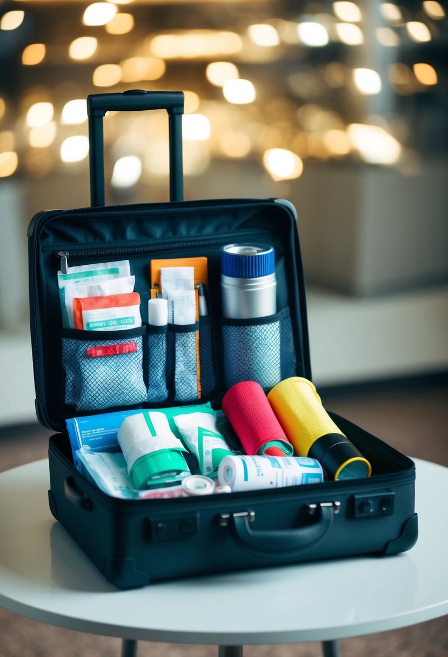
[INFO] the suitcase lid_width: 41 centimeters
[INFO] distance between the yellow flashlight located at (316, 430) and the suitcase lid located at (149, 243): 39 centimeters
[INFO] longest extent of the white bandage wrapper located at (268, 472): 13 centimeters
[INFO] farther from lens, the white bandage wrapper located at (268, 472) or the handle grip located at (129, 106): The handle grip
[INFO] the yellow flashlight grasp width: 6 centimeters
